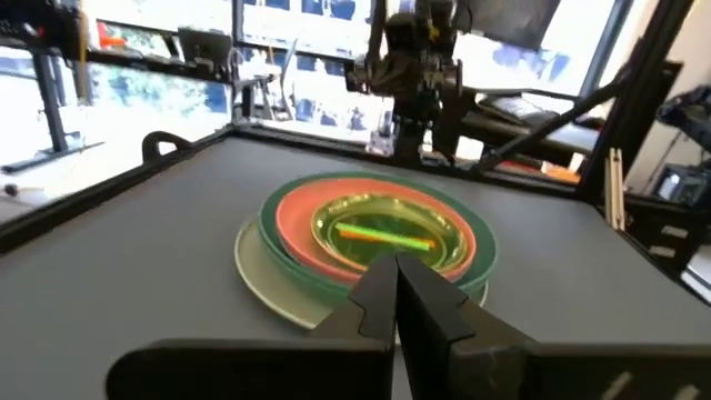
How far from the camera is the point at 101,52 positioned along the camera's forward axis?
72.81 inches

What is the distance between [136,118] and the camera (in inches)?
127.81

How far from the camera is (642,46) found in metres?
0.601

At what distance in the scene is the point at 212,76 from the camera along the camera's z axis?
186.8 cm

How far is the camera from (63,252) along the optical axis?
0.347 meters

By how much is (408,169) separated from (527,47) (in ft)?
2.578

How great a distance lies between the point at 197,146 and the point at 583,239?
656 millimetres

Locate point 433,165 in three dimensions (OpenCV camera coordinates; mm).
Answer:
(151, -78, 722)

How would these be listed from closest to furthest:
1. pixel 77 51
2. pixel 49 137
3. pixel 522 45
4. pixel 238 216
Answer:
pixel 238 216 → pixel 522 45 → pixel 77 51 → pixel 49 137

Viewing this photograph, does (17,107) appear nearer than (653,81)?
No

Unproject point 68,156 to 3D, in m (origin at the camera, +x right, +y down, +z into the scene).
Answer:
(-2.016, -0.331, 2.469)

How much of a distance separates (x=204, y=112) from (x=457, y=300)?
349.6 cm

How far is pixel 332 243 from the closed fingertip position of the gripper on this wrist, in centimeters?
24.8

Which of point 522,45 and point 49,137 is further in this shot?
point 49,137

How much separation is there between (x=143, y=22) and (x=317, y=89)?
4.676ft

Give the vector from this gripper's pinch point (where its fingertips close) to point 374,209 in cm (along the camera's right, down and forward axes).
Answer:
(0.8, -1.3, 30.4)

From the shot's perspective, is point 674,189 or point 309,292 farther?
point 674,189

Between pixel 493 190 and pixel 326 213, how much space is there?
0.427 m

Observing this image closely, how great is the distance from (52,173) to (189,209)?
2.444m

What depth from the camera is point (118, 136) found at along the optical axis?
291.2 cm

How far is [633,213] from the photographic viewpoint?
2.312 ft

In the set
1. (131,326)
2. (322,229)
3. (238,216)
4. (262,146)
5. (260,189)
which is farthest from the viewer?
(262,146)

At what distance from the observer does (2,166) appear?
2.204 metres

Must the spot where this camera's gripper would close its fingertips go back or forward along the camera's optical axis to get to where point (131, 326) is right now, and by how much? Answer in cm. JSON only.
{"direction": "forward", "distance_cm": 17.5}

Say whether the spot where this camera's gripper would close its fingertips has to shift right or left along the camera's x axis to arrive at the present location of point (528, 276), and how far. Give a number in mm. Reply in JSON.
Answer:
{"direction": "right", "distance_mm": 195}

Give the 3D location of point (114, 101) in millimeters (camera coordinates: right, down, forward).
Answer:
(-2177, -912, 3180)

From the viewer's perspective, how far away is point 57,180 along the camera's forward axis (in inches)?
84.68
